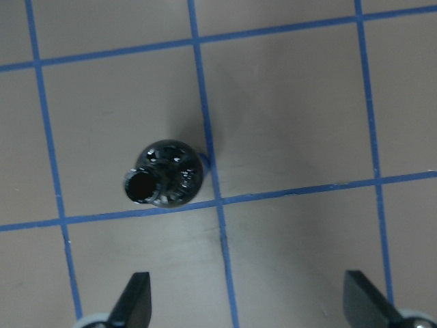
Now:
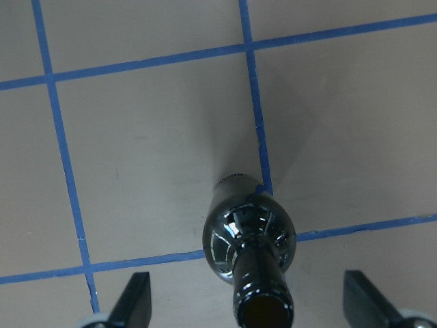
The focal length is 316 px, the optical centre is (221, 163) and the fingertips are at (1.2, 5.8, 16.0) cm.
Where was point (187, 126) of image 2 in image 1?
[145, 104]
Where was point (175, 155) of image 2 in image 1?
[135, 127]
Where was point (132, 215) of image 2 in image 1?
[100, 176]
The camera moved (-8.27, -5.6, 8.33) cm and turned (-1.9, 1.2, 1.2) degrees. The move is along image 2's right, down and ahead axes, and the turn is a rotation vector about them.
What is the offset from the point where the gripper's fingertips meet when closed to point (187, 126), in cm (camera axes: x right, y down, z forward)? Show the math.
Same point in image 1: (145, 104)
Lens distortion: small
Corrected for the turn = (145, 104) rotated by (1.9, -1.2, -1.2) degrees = (136, 94)
Shift in x = 136 − 187 = -51 px
Pixels from centre = 136 − 221 = -85 px
Depth = (focal length × move right − pixels from centre × move ahead) / shift = (316 × (-8.27) − (-85) × 8.33) / (-51) = (-2613.32 − (-708.05)) / (-51) = -1905.27 / (-51) = 37.4 cm
Right of the camera = (x − centre x) × depth / focal length = (187 − 221) × 37.4 / 316 = -4.0 cm
Down from the camera = (y − centre y) × depth / focal length = (126 − 163) × 37.4 / 316 = -4.4 cm
From the fingertips = (right, down, depth) − fingertips = (-4.0, -4.4, 37.4) − (1.2, 5.8, 16.0) = (-5.2, -10.2, 21.4) cm
Between the fingers? no
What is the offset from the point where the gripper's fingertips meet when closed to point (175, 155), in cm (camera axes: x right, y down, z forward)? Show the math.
Same point in image 1: (135, 127)
Lens distortion: small
Corrected for the turn = (135, 127) rotated by (1.9, -1.2, -1.2) degrees = (127, 118)
Shift in x = 127 − 175 = -48 px
Pixels from centre = 127 − 221 = -94 px
Depth = (focal length × move right − pixels from centre × move ahead) / shift = (316 × (-8.27) − (-94) × 8.33) / (-48) = (-2613.32 − (-783.02)) / (-48) = -1830.3 / (-48) = 38.1 cm
Right of the camera = (x − centre x) × depth / focal length = (175 − 221) × 38.1 / 316 = -5.5 cm
Down from the camera = (y − centre y) × depth / focal length = (155 − 163) × 38.1 / 316 = -1.0 cm
From the fingertips = (right, down, depth) − fingertips = (-5.5, -1.0, 38.1) − (1.2, 5.8, 16.0) = (-6.7, -6.8, 22.1) cm
Between the fingers? no
